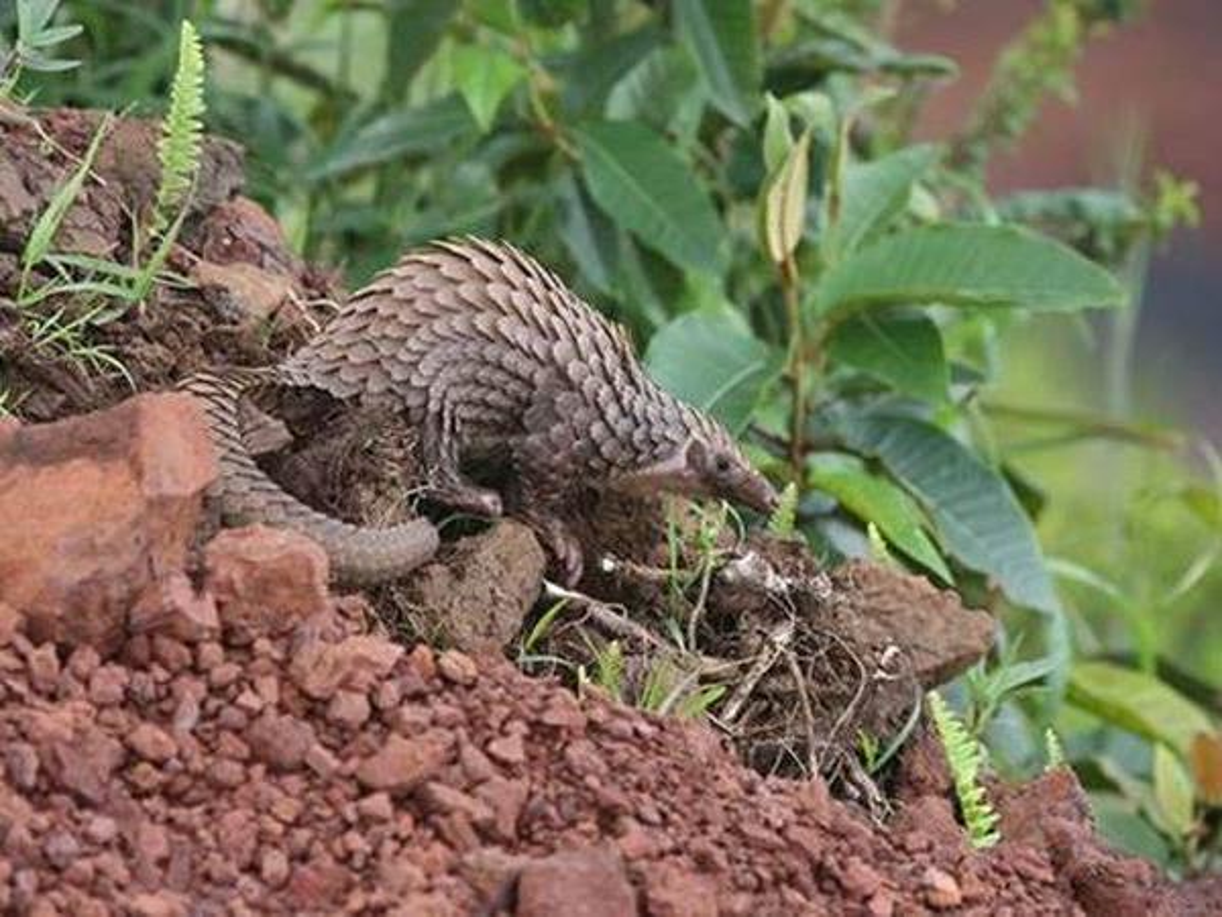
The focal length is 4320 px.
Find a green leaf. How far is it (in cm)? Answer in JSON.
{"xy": [966, 274], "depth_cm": 407.4}
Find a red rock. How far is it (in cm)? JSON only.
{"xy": [265, 579], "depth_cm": 295.8}
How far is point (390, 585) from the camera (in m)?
3.149
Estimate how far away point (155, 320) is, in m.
3.344
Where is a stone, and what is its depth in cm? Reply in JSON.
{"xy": [481, 587], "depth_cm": 315.4}
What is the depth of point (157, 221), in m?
3.382
